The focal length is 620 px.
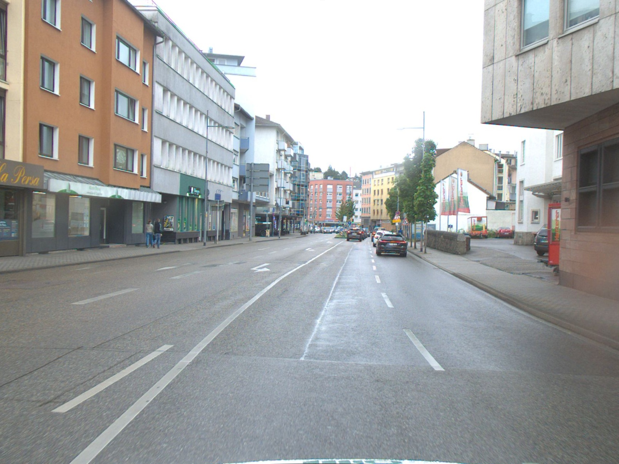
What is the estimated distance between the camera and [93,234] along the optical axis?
32405 millimetres

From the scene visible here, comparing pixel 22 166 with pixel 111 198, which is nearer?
pixel 22 166

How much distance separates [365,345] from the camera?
8728 mm

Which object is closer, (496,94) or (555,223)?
(496,94)

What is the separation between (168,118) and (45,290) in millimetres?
29543

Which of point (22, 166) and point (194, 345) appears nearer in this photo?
point (194, 345)

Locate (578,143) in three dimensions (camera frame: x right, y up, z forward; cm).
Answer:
(768, 241, 1767)

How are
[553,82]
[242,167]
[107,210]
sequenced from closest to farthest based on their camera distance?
[553,82]
[107,210]
[242,167]

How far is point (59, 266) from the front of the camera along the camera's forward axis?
2371 cm

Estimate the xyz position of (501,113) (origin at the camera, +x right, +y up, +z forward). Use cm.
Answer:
(537, 317, 1739)

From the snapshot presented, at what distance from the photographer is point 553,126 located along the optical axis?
1859 centimetres

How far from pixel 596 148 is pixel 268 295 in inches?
368

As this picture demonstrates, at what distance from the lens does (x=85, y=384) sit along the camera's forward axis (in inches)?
242

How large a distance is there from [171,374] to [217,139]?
5315 cm

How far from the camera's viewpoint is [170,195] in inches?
1824

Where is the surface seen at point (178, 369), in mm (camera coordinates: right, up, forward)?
(-1445, -1448, 6921)

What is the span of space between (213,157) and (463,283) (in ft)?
128

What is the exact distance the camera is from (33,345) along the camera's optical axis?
8.06 meters

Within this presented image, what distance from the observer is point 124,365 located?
6.97 m

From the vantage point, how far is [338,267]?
84.8 ft

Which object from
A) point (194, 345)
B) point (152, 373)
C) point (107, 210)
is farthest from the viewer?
point (107, 210)

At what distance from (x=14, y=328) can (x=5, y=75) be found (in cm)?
1780

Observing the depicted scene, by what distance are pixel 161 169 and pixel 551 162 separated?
35529 millimetres
